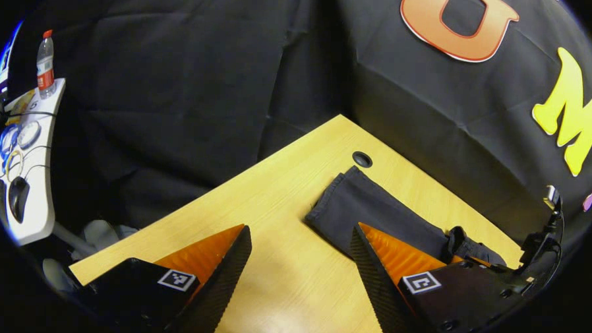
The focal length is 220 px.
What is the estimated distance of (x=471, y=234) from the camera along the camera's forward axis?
0.401 m

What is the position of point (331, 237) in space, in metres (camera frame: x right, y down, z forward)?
(0.052, 0.122, 0.299)

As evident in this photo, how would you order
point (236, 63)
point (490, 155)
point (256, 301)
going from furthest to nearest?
point (236, 63), point (490, 155), point (256, 301)

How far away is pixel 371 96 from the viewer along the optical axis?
522 mm

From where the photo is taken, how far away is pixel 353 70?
50.5cm

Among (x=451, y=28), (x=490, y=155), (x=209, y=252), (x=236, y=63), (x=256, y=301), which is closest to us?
(x=209, y=252)

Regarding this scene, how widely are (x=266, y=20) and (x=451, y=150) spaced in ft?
2.159

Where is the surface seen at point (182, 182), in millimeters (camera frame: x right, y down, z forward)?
(-490, 89, 817)

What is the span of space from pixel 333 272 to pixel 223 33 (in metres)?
0.646

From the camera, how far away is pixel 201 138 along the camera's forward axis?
68.3cm

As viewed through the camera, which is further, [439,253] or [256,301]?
[439,253]

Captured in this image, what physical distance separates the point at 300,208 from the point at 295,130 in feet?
1.508

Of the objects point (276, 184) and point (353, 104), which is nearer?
point (276, 184)

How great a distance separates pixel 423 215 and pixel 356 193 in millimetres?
196

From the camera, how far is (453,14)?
263 mm

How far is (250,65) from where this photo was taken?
0.549 meters

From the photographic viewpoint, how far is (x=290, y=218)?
0.322 meters

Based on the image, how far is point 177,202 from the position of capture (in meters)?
0.840

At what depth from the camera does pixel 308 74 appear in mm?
586

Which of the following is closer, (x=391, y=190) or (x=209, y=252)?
(x=209, y=252)

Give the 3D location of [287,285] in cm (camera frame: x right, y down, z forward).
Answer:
(-1.4, 18.1, 23.9)

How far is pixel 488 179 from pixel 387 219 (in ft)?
1.244

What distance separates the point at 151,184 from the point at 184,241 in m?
0.717
